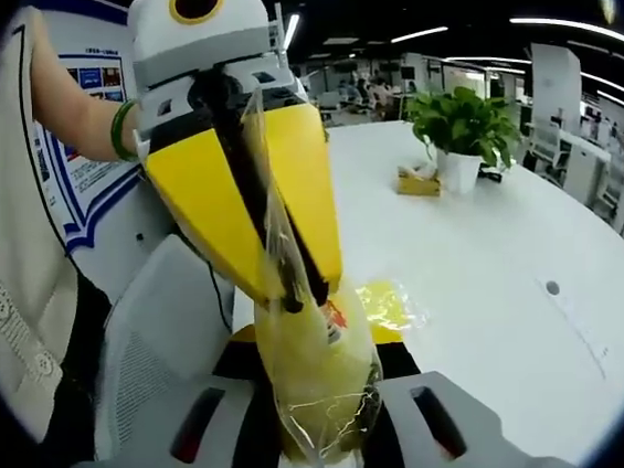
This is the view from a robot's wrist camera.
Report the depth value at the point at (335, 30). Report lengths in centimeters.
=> 365.5 cm
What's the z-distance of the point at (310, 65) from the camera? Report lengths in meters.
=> 4.603 m
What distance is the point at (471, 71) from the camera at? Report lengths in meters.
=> 3.604 m
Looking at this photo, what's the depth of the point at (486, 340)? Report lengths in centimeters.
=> 25.6 cm
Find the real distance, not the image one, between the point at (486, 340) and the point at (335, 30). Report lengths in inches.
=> 226.2 in
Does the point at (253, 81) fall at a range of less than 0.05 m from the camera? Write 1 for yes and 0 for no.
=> 0
